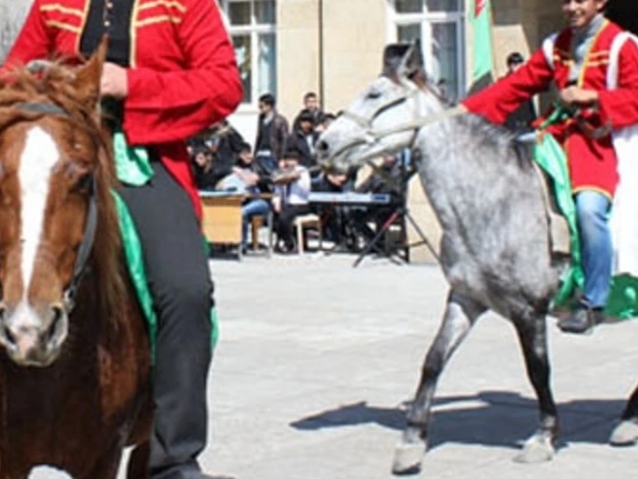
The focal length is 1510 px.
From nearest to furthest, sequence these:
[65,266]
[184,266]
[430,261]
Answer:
[65,266], [184,266], [430,261]

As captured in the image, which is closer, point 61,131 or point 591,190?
point 61,131

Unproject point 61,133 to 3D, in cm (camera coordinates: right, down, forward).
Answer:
(-70, -29, 409)

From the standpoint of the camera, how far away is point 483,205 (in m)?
7.78

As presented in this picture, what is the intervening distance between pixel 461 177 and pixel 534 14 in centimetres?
1422

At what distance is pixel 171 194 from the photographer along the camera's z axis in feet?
16.6

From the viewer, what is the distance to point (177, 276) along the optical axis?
4853mm

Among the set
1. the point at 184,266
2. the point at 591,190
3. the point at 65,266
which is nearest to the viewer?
the point at 65,266

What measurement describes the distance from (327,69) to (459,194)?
1663 centimetres

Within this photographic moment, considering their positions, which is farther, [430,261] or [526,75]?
[430,261]

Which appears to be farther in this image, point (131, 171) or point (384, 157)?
point (384, 157)

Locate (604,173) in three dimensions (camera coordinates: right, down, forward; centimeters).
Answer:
(148, -34, 780)

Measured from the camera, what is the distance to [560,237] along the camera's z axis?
7.73m

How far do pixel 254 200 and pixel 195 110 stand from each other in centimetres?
1568

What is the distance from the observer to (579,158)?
7.86m

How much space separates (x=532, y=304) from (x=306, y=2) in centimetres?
1743

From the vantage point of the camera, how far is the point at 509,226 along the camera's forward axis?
7.73 metres

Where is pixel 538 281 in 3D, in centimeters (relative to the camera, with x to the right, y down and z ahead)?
(112, 22, 770)

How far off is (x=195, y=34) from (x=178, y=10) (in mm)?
101

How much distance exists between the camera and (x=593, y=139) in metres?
7.87

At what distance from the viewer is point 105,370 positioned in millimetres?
4482

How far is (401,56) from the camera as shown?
826 centimetres

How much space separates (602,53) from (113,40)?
3491mm
